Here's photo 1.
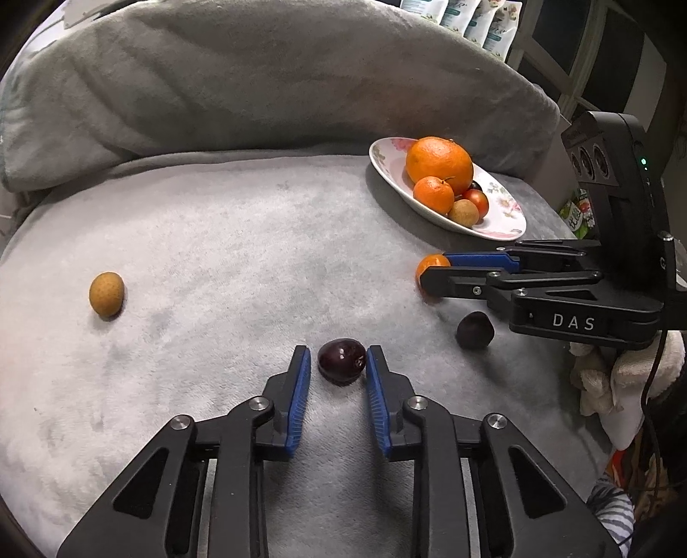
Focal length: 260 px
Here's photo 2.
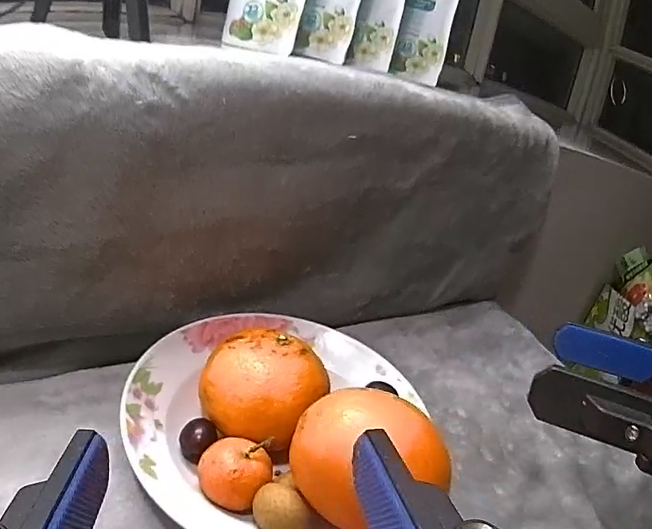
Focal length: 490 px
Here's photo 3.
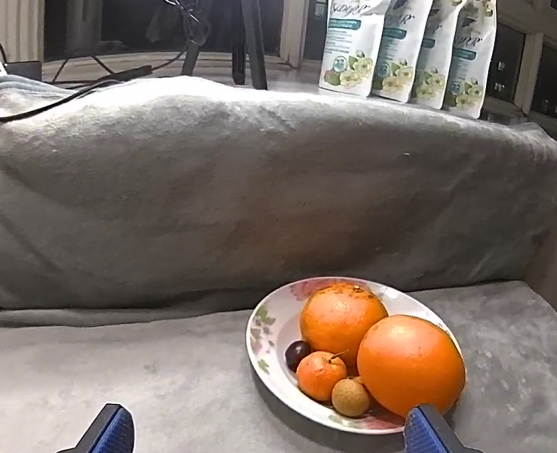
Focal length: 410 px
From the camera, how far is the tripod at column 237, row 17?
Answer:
39.8 cm
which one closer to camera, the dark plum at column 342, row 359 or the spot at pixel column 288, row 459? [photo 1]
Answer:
the spot at pixel column 288, row 459
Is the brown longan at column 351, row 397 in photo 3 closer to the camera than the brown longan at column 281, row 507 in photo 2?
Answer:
no
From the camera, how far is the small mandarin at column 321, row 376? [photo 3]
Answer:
27.0 cm
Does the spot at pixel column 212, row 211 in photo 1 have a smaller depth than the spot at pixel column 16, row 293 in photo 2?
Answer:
yes
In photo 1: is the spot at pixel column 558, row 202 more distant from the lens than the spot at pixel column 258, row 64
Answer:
yes
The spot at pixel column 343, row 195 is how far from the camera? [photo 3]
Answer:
35.8 cm
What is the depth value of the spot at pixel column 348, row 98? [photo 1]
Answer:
21.7 cm
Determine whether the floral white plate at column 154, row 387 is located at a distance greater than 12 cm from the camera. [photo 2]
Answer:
yes
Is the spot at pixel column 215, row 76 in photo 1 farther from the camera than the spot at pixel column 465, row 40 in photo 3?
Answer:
no
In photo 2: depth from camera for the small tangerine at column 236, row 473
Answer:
21.1 cm
